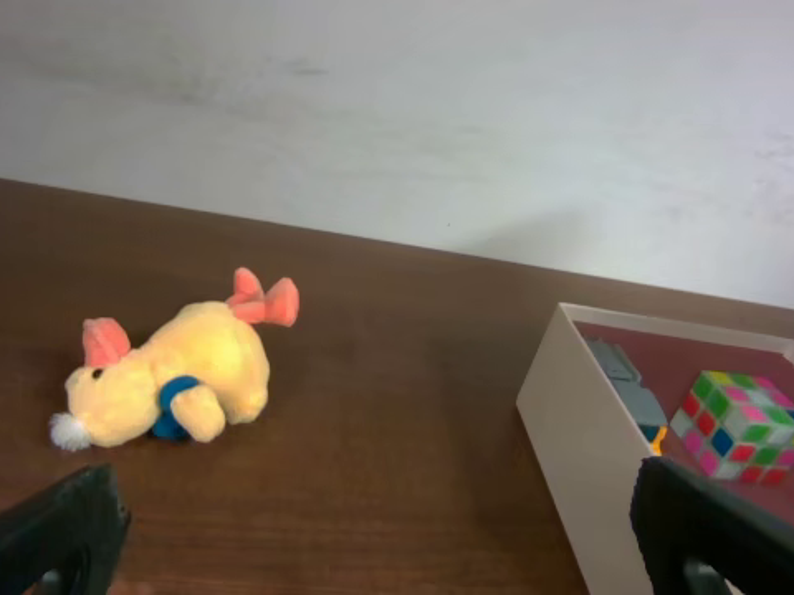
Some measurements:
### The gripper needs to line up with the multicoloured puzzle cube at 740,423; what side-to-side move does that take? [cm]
right by 24.3

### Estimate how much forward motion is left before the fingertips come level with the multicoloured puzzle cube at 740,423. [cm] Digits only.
21.8

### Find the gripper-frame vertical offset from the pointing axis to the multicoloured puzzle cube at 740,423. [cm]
down by 16.3

